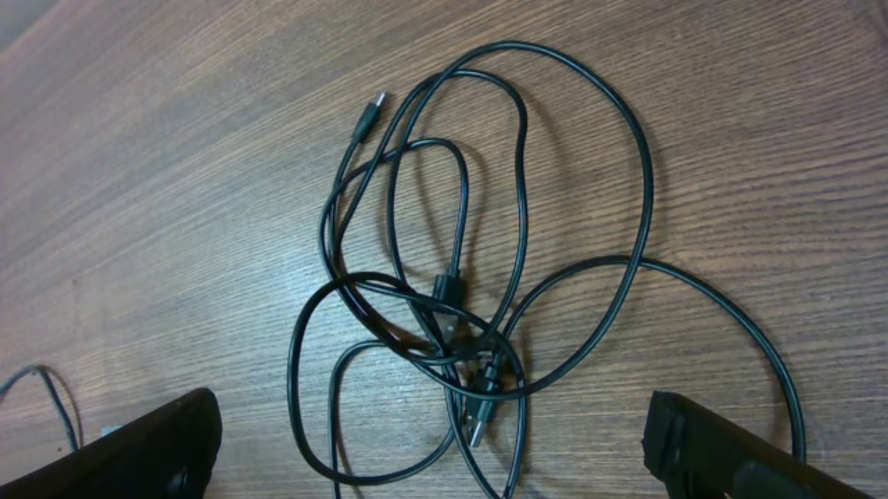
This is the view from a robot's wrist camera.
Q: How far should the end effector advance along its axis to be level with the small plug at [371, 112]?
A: Around 6.6 in forward.
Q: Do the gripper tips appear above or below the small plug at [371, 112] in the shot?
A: The gripper tips appear below the small plug at [371, 112] in the shot.
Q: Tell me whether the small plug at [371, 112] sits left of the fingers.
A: Yes
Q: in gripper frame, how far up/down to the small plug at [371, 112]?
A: The gripper should go 1.5 in up.
